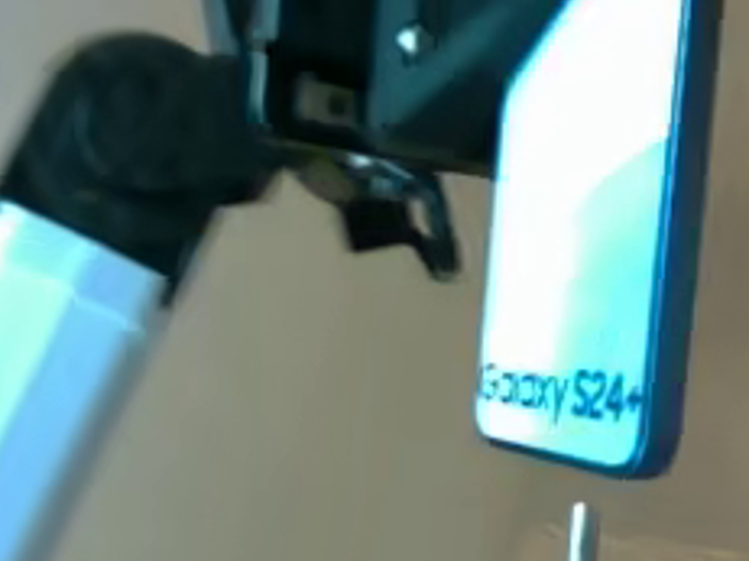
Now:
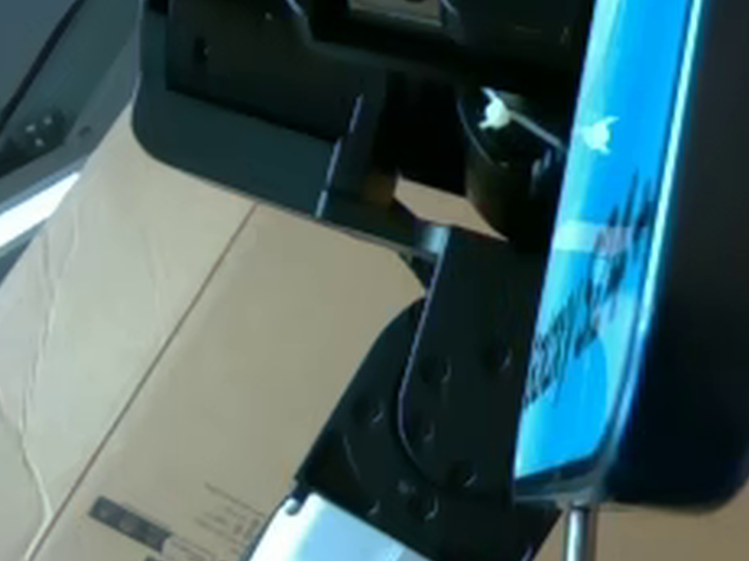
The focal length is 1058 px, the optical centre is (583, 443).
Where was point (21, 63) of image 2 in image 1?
out of view
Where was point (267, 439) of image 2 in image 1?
out of view
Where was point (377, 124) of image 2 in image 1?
moved
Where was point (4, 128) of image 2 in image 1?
out of view
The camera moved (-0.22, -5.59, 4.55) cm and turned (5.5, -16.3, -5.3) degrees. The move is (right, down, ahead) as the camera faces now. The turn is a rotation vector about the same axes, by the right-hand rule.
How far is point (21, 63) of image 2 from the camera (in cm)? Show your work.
Match in image 1: out of view, so can't triangulate
Depth: about 340.5 cm
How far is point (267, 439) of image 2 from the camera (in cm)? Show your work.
Match in image 1: out of view, so can't triangulate
Depth: about 90.5 cm
